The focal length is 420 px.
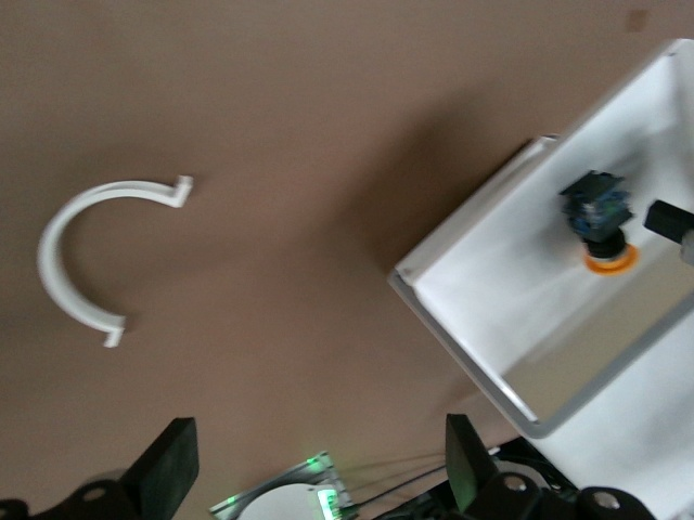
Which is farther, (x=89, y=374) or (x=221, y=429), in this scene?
(x=221, y=429)

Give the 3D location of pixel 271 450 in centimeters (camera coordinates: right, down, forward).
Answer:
(-11.6, 27.3, 61.6)

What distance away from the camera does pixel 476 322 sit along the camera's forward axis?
35.4cm

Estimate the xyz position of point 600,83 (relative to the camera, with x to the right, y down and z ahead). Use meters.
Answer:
(0.323, -0.234, 0.538)

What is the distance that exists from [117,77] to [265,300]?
0.882 feet

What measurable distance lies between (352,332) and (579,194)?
1.137ft

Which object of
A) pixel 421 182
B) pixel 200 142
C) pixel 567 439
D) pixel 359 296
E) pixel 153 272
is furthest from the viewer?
pixel 359 296

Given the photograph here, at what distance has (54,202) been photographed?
0.38 meters

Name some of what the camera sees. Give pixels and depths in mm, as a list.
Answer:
- drawer (489, 283): 340 mm

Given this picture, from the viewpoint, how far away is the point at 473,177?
531 mm

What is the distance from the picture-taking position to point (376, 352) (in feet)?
1.98

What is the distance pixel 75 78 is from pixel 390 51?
28.8 cm

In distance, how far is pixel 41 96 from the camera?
1.123 ft

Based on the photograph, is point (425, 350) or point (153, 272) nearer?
point (153, 272)

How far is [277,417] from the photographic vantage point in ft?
1.94

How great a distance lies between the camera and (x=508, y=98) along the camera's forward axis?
49.9 centimetres

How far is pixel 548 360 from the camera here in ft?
1.21

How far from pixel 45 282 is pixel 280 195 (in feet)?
0.80
